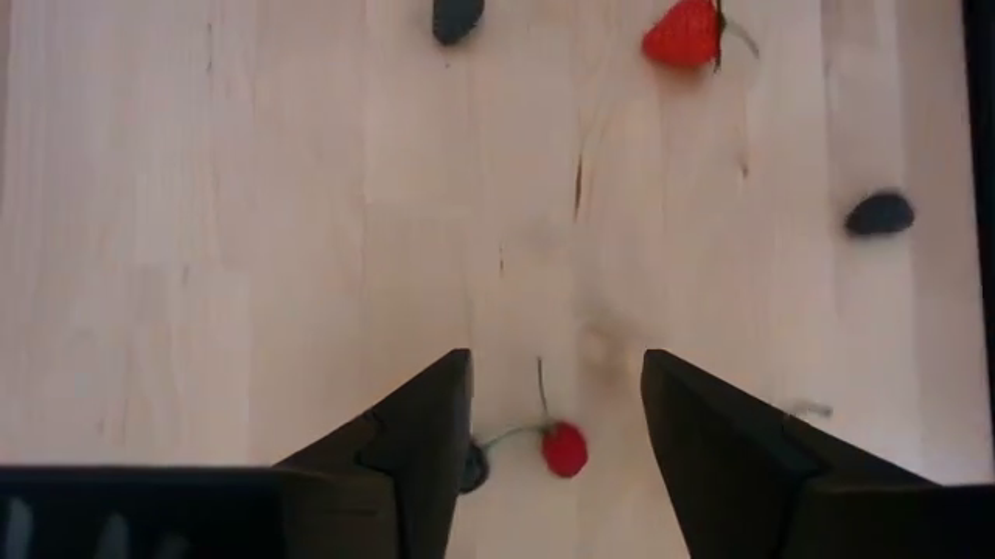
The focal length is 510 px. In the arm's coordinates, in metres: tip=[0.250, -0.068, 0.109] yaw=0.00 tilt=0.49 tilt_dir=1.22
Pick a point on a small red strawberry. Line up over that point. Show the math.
Small red strawberry: pixel (681, 41)
Spot straight below the gripper: (478, 357)
Offset right in the image ≈ 0.093 m
Offset up in the image ≈ 0.146 m
Image right, in the arm's axes = (cos(yaw), sin(yaw)) = (cos(0.00), sin(0.00)) = (1.000, 0.000)
Image up, in the arm's axes = (-sin(yaw), cos(yaw)) = (0.000, 1.000)
Move = offset right × image right + offset up × image up = 0.093 × (1.000, 0.000) + 0.146 × (0.000, 1.000) = (0.093, 0.146) m
Goal = tip + move = (0.250, -0.068) + (0.093, 0.146) = (0.343, 0.078) m
Length of the move = √(0.093² + 0.146²) = 0.173 m
Lined up before moving (within 0.02 m)? 0.173 ≥ 0.02, so no
